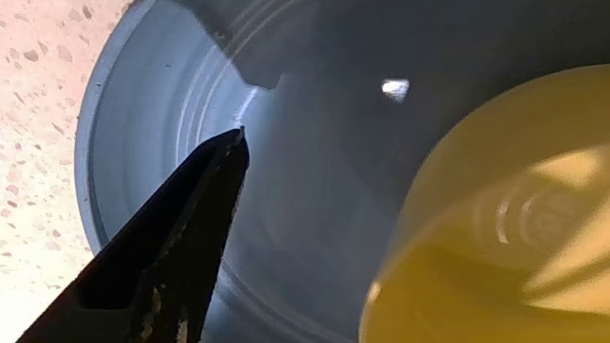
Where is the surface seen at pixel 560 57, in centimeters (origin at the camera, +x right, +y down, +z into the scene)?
(6.6, -3.0, 13.3)

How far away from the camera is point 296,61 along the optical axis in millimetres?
150

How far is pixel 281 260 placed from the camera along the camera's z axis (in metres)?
0.186

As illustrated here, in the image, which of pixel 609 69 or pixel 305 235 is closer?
pixel 609 69

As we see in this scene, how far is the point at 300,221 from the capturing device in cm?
17.8

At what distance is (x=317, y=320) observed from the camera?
19.4cm

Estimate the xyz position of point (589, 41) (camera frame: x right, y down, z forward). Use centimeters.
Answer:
(7.2, -3.3, 13.0)

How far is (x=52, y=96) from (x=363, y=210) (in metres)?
0.099

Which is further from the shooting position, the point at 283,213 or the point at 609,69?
the point at 283,213

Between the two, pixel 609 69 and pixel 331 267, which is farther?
pixel 331 267

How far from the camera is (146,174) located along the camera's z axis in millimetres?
168

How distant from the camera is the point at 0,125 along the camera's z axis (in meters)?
0.181

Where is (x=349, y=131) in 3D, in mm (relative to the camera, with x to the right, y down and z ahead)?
(14, -12, 160)

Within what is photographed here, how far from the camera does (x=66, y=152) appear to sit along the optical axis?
0.185 m

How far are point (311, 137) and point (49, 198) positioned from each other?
9.4cm

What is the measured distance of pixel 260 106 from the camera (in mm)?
159

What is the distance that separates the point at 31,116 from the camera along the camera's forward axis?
0.178m

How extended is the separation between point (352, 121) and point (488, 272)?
6.2 cm

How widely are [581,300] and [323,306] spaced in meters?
0.087
